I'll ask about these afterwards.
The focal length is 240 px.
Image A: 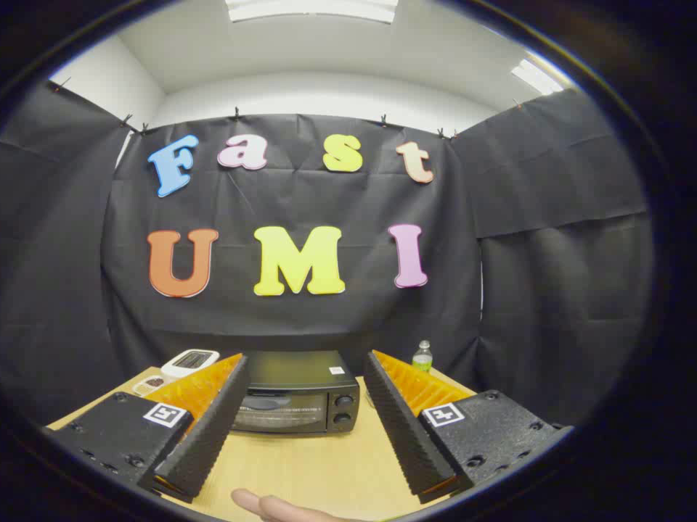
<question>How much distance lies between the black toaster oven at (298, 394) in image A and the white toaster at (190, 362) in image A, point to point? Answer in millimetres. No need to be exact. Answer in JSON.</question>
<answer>{"answer_mm": 363}</answer>
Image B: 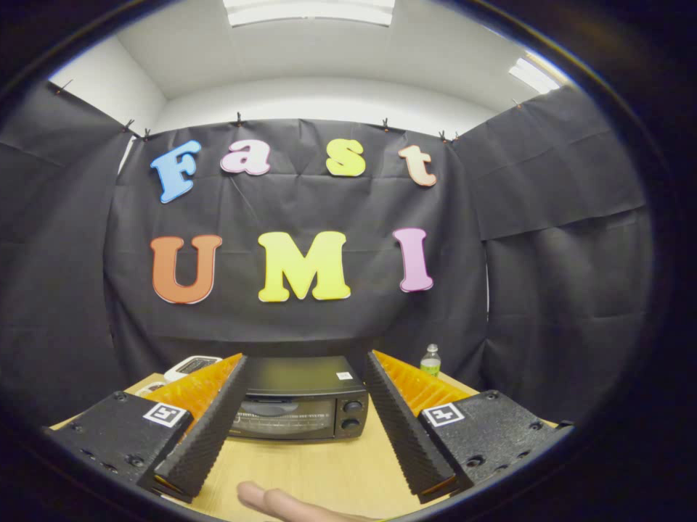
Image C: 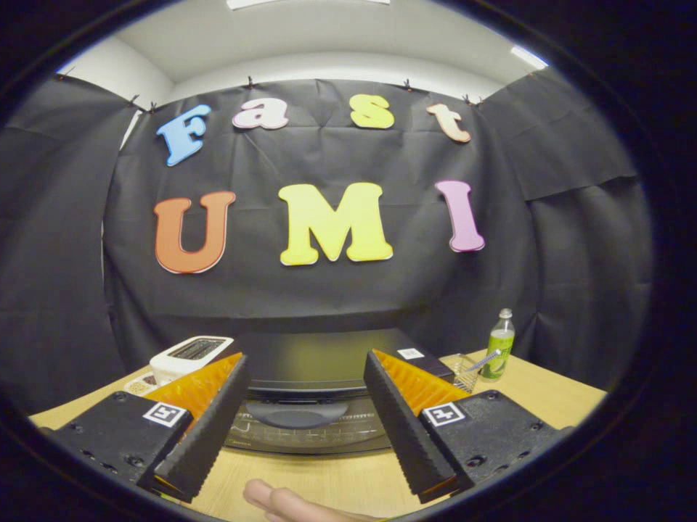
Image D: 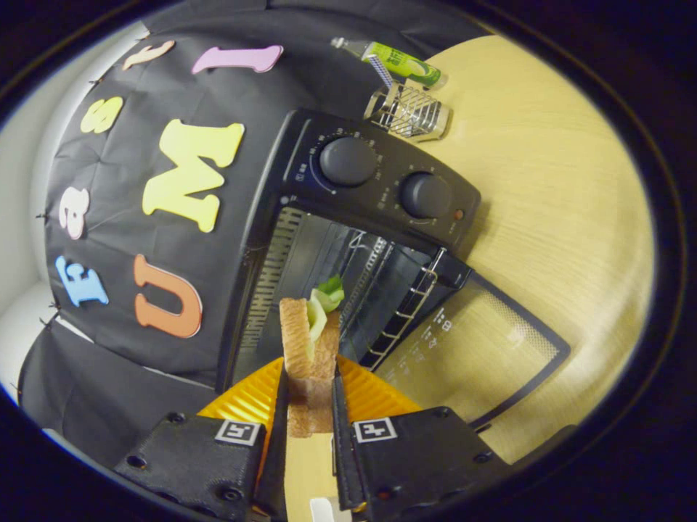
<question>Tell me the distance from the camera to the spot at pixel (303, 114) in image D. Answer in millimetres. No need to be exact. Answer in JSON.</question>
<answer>{"answer_mm": 108}</answer>
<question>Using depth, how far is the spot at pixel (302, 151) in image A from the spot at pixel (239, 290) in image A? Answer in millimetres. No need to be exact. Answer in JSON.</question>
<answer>{"answer_mm": 791}</answer>
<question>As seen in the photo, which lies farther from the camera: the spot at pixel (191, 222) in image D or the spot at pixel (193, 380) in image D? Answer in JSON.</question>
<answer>{"answer": "spot at pixel (193, 380) in image D"}</answer>
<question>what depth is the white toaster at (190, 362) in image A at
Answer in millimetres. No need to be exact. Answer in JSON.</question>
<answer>{"answer_mm": 489}</answer>
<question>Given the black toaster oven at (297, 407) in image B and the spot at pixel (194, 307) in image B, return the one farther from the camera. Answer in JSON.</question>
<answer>{"answer": "spot at pixel (194, 307) in image B"}</answer>
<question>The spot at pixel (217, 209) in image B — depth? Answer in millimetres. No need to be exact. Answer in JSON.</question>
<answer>{"answer_mm": 857}</answer>
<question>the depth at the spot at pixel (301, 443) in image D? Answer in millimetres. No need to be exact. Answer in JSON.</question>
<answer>{"answer_mm": 360}</answer>
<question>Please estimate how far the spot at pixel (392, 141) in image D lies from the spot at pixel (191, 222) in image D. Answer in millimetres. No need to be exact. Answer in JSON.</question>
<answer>{"answer_mm": 633}</answer>
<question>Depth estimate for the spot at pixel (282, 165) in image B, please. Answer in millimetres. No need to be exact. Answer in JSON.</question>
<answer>{"answer_mm": 992}</answer>
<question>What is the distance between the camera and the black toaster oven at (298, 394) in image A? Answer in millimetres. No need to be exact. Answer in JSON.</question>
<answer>{"answer_mm": 366}</answer>
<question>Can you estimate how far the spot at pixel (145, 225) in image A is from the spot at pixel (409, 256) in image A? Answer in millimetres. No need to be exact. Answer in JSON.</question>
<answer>{"answer_mm": 1160}</answer>
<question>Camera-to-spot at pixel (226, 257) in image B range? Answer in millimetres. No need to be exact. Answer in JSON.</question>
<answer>{"answer_mm": 817}</answer>
